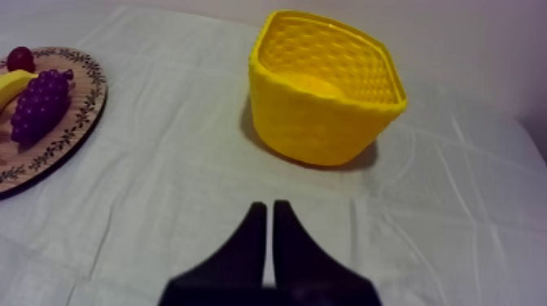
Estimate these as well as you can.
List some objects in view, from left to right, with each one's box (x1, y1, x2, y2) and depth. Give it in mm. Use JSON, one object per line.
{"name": "round wooden plate", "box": [0, 47, 107, 199], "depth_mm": 258}
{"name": "white tablecloth", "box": [0, 7, 547, 306], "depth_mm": 388}
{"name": "purple grape bunch", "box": [11, 69, 74, 144], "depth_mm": 288}
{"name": "yellow plastic basket", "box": [249, 11, 406, 165], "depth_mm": 494}

